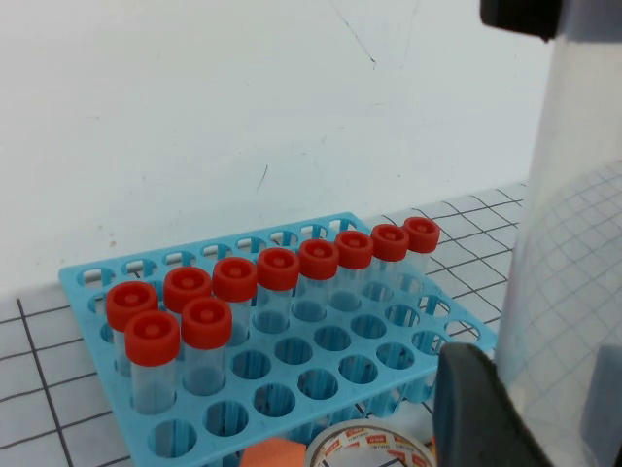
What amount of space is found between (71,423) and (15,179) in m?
0.187

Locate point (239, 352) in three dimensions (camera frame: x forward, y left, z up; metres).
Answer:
(0.406, 0.050, -0.078)

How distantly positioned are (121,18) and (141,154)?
0.109 m

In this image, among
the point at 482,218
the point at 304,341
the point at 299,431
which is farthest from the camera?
the point at 482,218

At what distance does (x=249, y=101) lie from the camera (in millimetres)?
537

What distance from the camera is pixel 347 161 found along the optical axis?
645 millimetres

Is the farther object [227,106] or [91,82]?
[227,106]

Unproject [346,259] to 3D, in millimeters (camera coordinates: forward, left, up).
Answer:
(442, -26, -15)

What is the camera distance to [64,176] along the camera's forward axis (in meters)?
0.471

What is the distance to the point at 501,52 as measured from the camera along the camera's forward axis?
2.320 feet

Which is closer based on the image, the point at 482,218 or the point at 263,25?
the point at 263,25

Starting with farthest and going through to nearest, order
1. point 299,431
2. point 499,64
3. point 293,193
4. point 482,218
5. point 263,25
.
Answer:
point 482,218 > point 499,64 > point 293,193 > point 263,25 > point 299,431

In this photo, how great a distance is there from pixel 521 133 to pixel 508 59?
0.419ft

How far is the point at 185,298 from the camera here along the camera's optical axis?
361mm

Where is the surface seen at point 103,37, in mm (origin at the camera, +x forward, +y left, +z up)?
(438, 153, 148)

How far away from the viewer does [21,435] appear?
1.264 ft

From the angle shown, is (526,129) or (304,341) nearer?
(304,341)

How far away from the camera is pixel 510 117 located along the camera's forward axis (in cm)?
78.2

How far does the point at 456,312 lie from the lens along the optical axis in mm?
487

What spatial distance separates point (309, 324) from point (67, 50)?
0.265 metres

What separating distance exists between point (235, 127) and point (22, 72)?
0.597 ft

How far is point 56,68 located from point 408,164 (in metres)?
0.412

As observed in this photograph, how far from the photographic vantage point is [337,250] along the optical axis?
43.4cm
